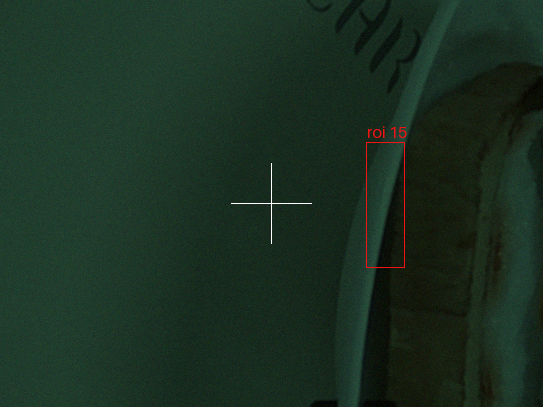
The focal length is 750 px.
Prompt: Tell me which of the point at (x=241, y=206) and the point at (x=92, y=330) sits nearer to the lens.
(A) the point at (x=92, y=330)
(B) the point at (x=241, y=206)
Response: (A)

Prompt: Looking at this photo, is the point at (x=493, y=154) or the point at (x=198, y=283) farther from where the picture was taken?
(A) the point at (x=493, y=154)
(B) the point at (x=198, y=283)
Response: (B)

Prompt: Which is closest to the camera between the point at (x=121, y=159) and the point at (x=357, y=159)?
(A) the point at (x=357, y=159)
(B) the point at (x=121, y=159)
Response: (B)

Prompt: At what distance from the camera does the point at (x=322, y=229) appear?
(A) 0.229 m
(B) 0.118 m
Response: (A)

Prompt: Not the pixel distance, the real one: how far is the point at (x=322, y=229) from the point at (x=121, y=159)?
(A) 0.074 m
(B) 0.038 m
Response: (A)

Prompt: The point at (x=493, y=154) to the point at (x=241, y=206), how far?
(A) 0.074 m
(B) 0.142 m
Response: (A)

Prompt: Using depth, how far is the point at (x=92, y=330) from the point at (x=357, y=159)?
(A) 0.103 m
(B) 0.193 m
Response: (A)

